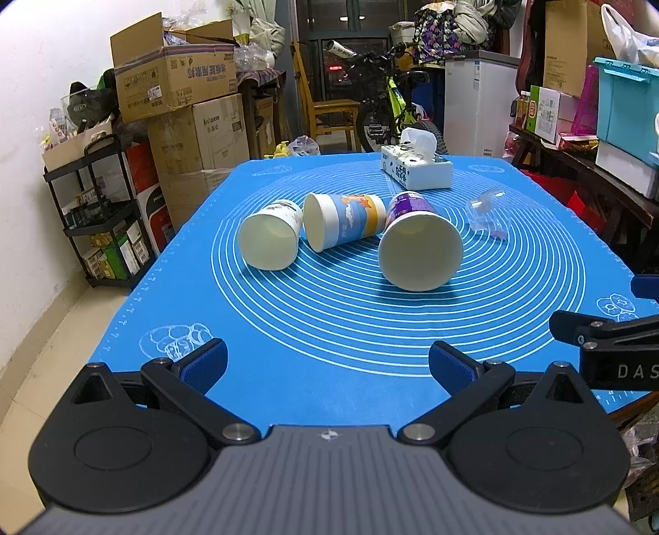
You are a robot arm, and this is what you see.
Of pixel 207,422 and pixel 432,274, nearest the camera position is pixel 207,422.
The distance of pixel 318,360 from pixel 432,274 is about 13.1 centimeters.
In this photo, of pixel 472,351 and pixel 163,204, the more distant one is pixel 163,204.
